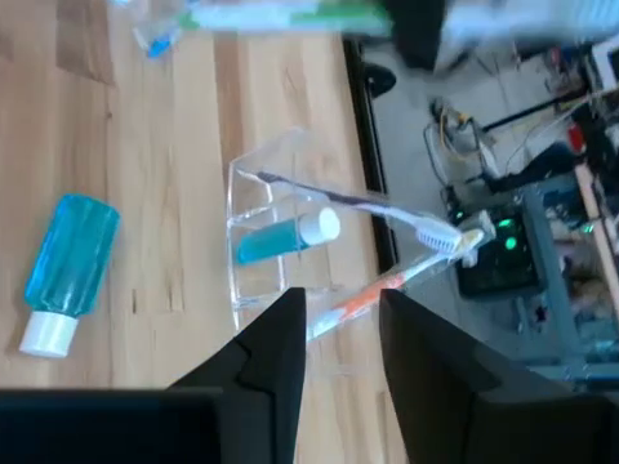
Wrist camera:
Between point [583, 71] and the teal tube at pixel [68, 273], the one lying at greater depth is point [583, 71].
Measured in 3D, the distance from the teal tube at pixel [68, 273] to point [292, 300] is 0.187 m.
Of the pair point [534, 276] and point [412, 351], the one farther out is point [534, 276].
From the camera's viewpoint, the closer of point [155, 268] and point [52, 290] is point [52, 290].
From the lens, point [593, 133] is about 3.010 m away.
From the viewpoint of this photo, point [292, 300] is 0.095 m away.
